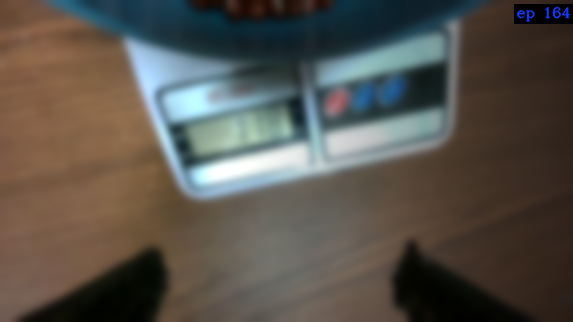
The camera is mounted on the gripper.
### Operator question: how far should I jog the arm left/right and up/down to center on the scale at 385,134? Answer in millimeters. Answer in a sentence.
To point right at the scale at 385,134, I need to shift 53 millimetres to the right and 17 millimetres up.

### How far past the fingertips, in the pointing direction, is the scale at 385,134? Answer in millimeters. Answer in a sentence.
Counting only the direction the gripper points, the scale at 385,134 is ahead of the jaw tips by 76 millimetres.

